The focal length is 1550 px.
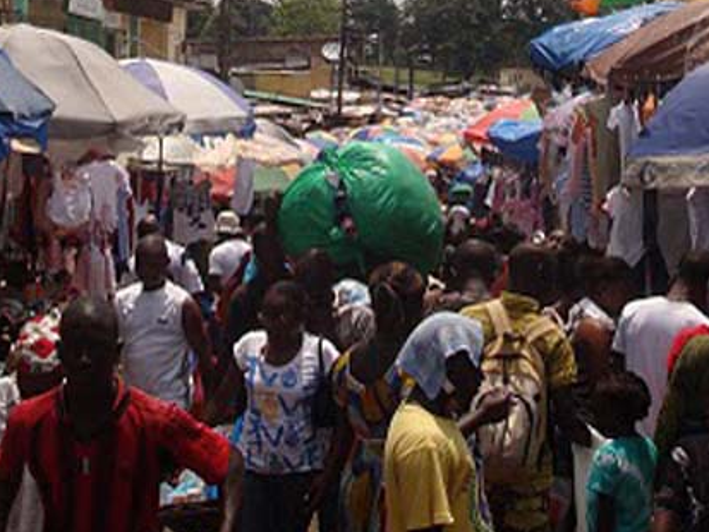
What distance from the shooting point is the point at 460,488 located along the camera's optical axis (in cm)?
500

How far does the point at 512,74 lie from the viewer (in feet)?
217

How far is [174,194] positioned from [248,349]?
8.99 metres

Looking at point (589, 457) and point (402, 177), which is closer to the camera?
point (589, 457)

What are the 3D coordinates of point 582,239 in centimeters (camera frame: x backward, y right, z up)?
(-1166, 171, 20)

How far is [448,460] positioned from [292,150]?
618 inches

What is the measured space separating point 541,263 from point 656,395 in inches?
36.7

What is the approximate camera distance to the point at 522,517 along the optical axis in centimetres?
646

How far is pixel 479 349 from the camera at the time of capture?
5.22 metres

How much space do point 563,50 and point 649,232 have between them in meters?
2.72

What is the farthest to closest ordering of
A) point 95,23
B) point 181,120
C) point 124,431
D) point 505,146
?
point 95,23 → point 505,146 → point 181,120 → point 124,431

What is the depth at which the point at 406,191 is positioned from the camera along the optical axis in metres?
9.42

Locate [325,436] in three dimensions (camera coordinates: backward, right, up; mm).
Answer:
(-7066, -133, -777)

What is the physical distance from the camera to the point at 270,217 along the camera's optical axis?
9851 millimetres

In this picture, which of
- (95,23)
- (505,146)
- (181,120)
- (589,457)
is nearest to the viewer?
(589,457)

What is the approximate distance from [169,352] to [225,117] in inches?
227

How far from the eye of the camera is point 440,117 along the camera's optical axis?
34906 millimetres

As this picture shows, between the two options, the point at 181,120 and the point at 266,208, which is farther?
the point at 181,120

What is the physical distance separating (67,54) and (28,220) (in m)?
1.22

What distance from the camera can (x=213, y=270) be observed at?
12.0m

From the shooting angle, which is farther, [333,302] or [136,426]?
[333,302]

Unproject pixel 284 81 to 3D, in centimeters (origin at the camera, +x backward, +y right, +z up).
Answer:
(-5625, -256, 673)

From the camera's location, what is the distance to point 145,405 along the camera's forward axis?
4.50m
